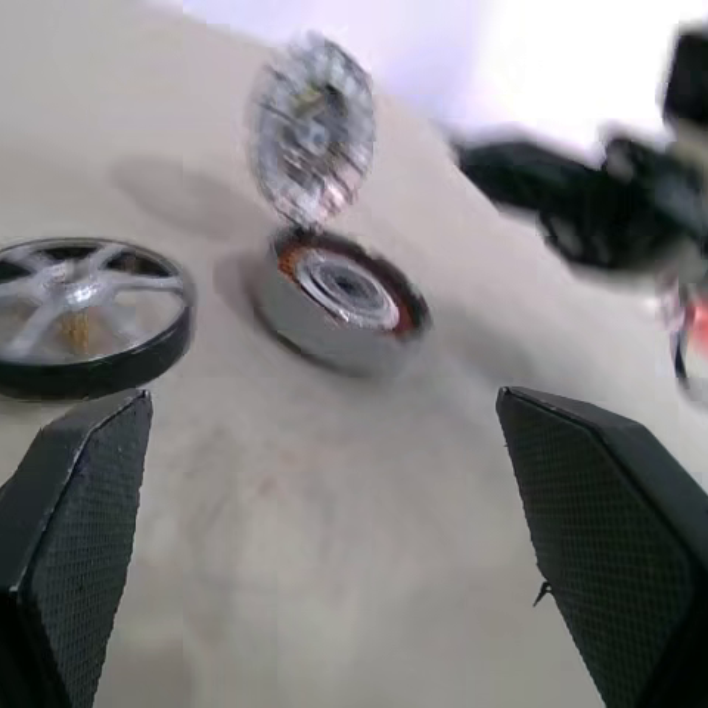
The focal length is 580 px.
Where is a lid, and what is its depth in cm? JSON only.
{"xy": [313, 126], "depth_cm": 29.1}
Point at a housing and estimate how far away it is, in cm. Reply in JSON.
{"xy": [341, 295], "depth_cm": 27.6}
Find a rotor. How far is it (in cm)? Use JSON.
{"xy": [68, 314], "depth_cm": 19.3}
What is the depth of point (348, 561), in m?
0.192
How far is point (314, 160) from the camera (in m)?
0.298
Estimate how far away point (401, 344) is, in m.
0.276
